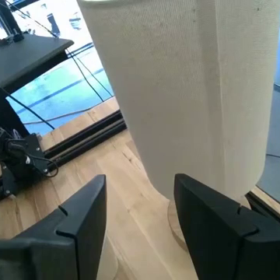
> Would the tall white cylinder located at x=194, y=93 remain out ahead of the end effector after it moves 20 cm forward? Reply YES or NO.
NO
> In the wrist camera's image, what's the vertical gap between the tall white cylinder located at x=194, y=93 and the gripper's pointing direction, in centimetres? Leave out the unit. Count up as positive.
2.3
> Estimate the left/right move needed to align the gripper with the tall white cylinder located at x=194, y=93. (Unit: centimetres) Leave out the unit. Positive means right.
4.3
